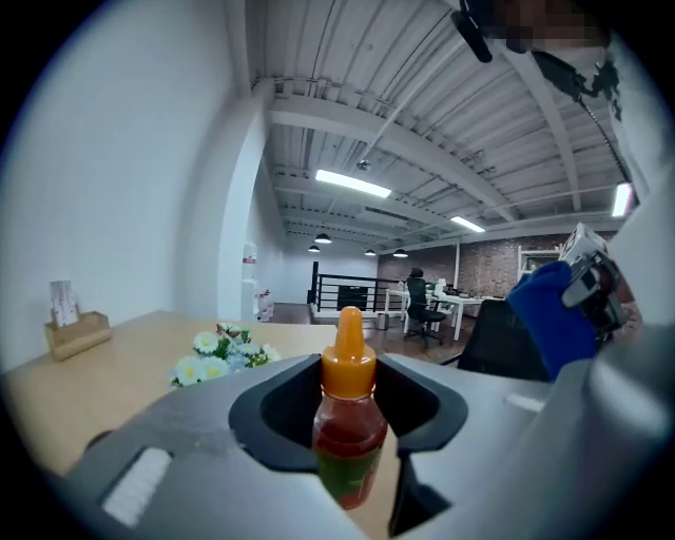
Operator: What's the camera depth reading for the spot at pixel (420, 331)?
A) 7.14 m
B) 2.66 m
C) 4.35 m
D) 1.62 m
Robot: B
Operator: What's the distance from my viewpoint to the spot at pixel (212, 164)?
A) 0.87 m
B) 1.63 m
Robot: A
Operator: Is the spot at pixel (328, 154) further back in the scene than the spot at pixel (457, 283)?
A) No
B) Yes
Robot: A
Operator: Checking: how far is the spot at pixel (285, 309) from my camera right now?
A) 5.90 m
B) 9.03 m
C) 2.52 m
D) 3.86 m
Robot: D
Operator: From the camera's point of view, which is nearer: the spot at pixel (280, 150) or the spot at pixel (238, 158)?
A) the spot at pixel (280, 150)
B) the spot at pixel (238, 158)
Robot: B
